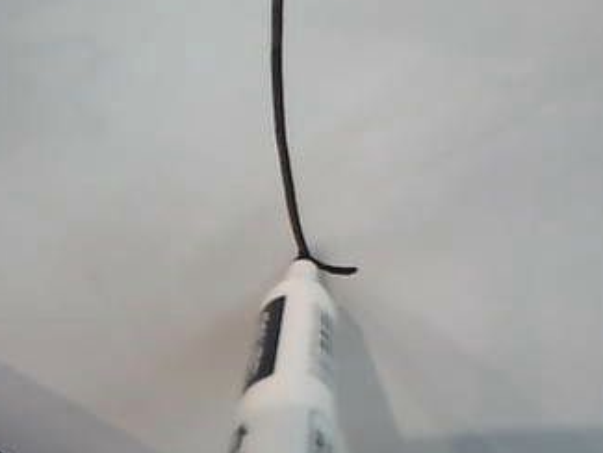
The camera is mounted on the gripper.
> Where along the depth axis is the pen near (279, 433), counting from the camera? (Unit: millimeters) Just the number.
113
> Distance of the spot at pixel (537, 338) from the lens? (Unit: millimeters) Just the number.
160
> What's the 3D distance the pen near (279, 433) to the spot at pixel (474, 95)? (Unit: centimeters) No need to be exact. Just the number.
7
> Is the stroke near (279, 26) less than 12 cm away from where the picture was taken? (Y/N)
N
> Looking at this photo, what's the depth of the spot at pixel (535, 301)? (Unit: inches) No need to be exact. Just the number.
6
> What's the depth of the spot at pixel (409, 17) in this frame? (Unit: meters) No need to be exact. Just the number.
0.14
